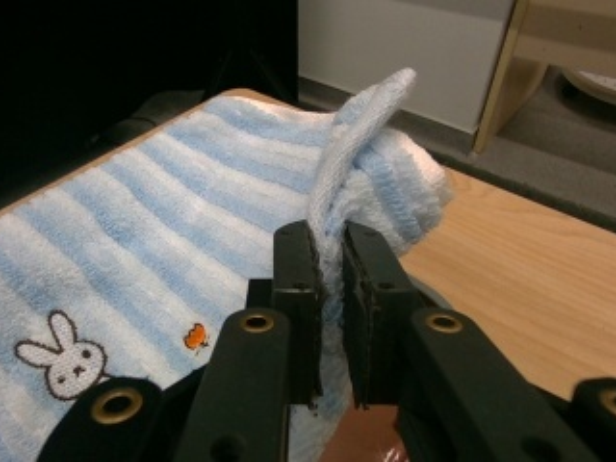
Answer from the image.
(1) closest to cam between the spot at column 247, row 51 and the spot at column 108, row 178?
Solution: the spot at column 108, row 178
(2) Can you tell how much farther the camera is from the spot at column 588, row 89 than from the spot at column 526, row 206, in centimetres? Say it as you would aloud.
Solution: one hundred sixteen centimetres
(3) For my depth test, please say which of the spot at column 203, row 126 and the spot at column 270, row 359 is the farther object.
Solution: the spot at column 203, row 126
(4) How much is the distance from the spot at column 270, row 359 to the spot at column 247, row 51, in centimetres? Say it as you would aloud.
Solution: one hundred thirty centimetres
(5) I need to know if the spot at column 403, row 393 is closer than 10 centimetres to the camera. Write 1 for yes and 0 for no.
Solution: 1
